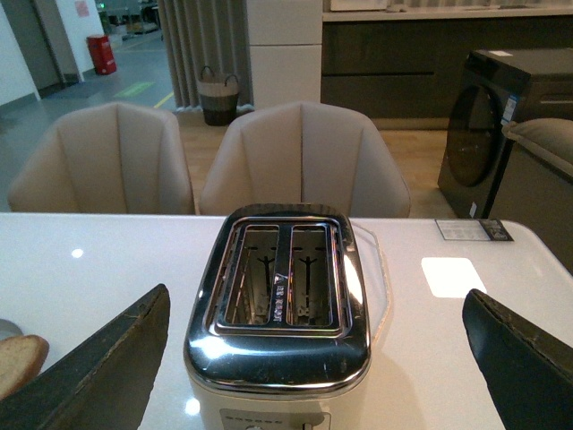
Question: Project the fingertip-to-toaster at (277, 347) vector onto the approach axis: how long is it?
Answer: 111 millimetres.

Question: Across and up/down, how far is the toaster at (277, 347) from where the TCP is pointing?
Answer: Left by 15 millimetres, then down by 152 millimetres.

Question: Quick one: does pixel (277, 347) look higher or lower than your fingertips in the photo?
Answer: Lower.

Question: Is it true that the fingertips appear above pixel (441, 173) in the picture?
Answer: No.

